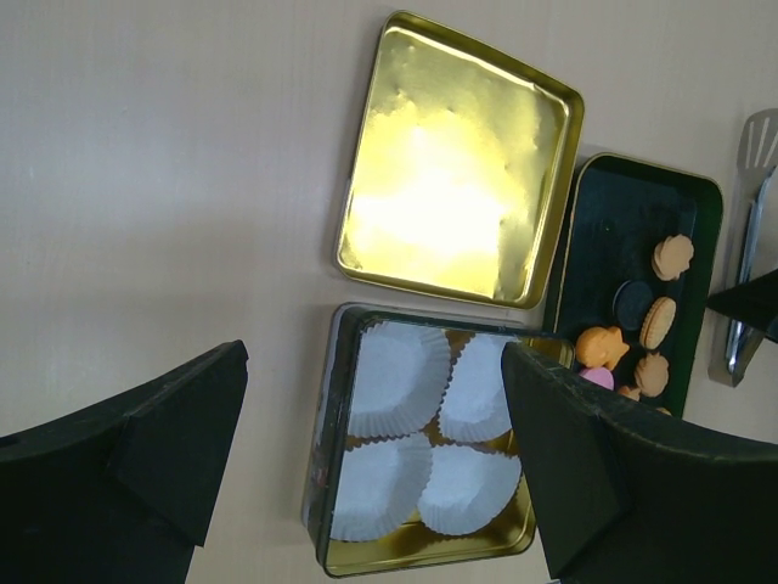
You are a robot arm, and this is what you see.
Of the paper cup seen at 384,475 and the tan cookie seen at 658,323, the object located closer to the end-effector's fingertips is the paper cup.
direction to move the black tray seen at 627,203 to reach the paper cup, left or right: left
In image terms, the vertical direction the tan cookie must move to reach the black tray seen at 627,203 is up.
